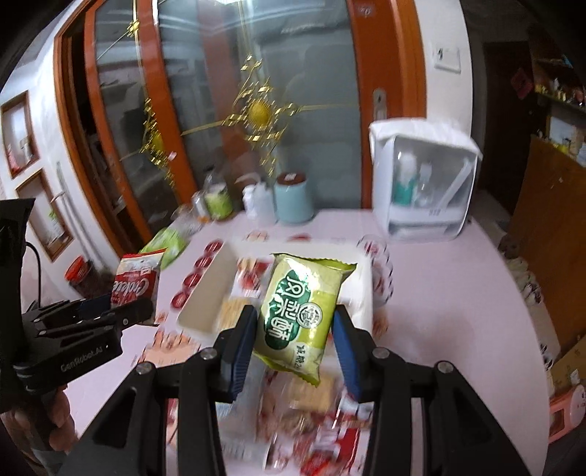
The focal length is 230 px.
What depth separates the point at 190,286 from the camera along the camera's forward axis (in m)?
0.51

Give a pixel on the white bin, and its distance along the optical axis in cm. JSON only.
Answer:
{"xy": [205, 297], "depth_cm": 40.7}

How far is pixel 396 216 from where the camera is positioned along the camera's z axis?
47.3cm

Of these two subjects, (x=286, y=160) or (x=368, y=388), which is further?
(x=286, y=160)

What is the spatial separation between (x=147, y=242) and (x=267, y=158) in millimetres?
874

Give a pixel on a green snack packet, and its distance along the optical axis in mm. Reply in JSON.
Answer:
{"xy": [302, 311], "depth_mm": 113}

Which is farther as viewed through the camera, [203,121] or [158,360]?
[203,121]

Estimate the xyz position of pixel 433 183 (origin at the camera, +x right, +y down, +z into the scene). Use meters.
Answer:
(0.326, -0.159, 0.431)

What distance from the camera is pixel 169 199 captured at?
34.22 inches

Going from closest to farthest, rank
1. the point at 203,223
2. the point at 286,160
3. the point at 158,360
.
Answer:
the point at 158,360
the point at 286,160
the point at 203,223

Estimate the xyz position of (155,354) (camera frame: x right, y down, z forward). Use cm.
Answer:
(-28.9, 21.3, 36.7)

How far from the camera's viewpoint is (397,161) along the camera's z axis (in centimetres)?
41.6

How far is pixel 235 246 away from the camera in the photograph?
0.49 m

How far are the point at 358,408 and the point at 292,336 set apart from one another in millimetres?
248

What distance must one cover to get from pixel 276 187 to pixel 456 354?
58.6 cm

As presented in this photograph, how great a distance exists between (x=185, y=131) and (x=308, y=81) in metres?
0.44

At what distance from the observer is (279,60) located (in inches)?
17.68

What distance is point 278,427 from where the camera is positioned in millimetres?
257

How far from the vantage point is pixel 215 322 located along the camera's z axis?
421mm
